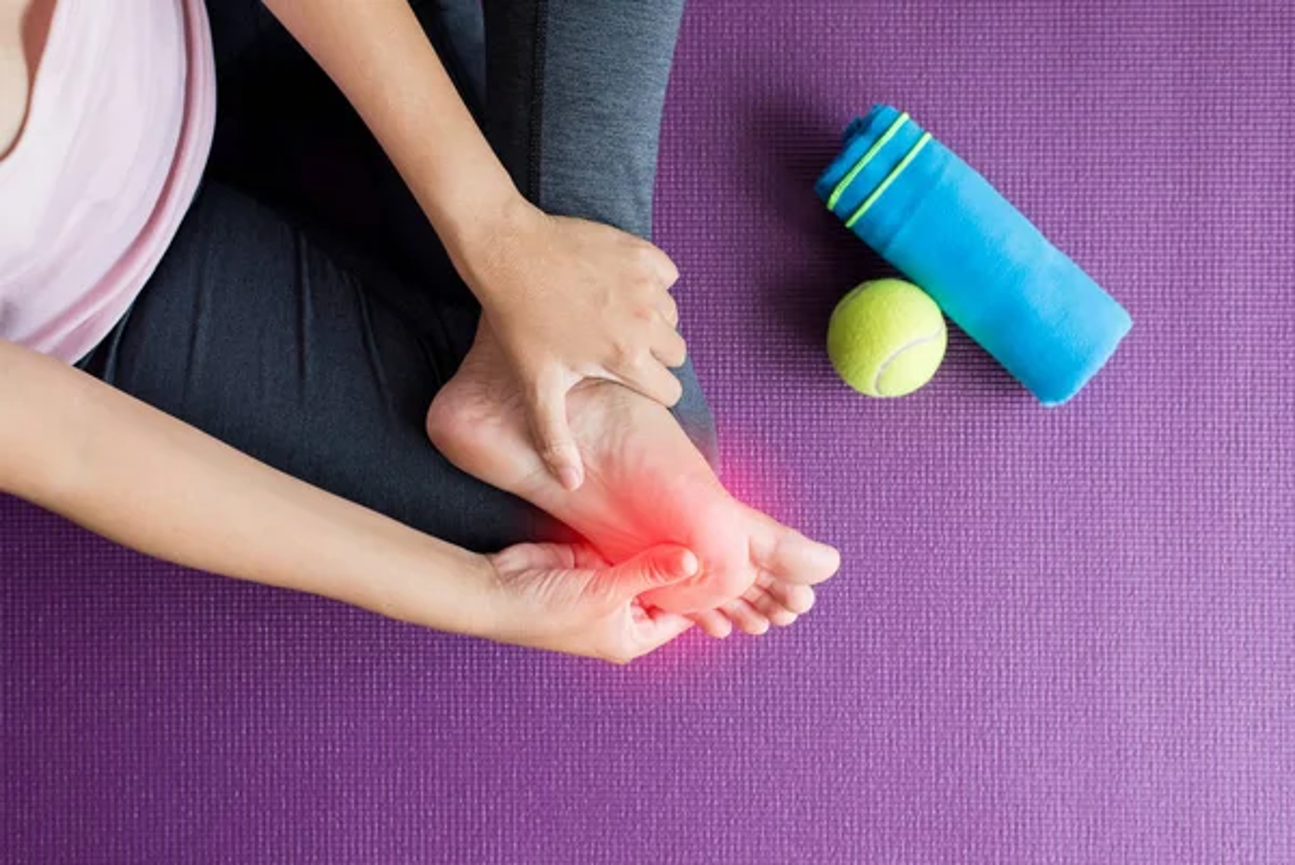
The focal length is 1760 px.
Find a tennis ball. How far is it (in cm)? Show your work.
Location: (885, 337)
Opposite edges: (836, 369), (937, 307)
Size in pixels = sqrt((937 - 836)^2 + (369 - 307)^2) = 119 px
Physical size: about 6.7 cm
Distance from the camera = focal length * physical size / size in pixels = 1760 * 6.7 / 119 = 99.1 cm
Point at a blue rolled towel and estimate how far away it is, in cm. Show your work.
Location: (972, 255)
Opposite edges: (844, 136), (1099, 367)
Size in pixels = sqrt((1099 - 844)^2 + (367 - 136)^2) = 344 px
Physical size: about 19.1 cm
Distance from the camera = focal length * physical size / size in pixels = 1760 * 19.1 / 344 = 97.7 cm
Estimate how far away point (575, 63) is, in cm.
85.0
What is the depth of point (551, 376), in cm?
87.0
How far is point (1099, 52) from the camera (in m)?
1.032
